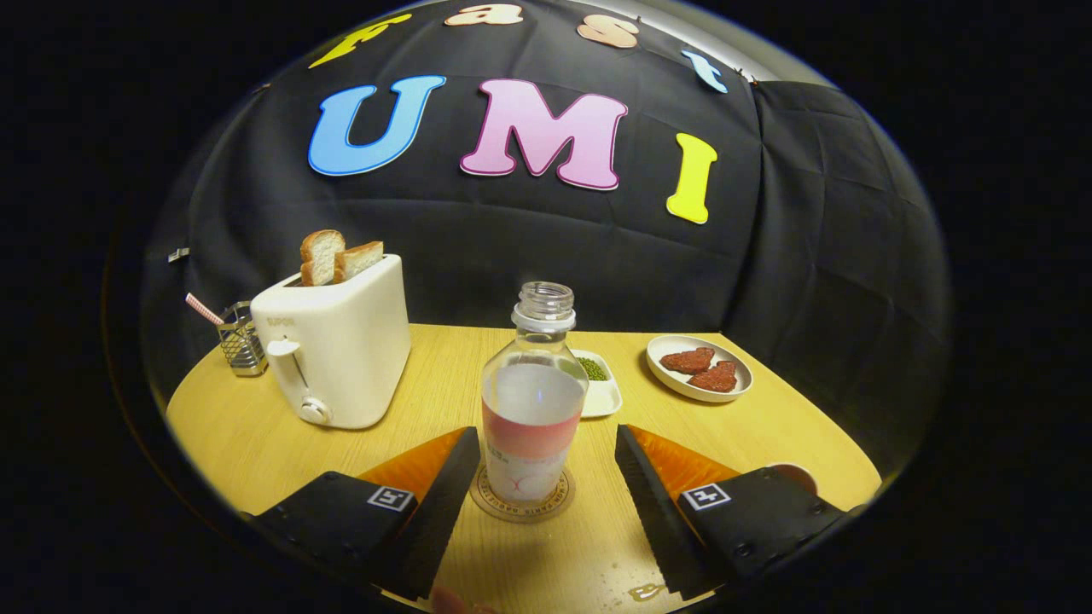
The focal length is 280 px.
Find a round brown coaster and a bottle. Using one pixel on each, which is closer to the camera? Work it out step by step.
Round brown coaster: at (517, 512), depth: about 16.7 cm
Bottle: at (532, 376), depth: about 12.7 cm
Depths: 12.7 < 16.7
Answer: bottle
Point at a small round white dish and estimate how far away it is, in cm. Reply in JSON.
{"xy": [669, 344], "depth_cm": 48.4}
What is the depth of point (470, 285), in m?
0.562
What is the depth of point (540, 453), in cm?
13.6
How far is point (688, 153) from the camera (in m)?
0.570
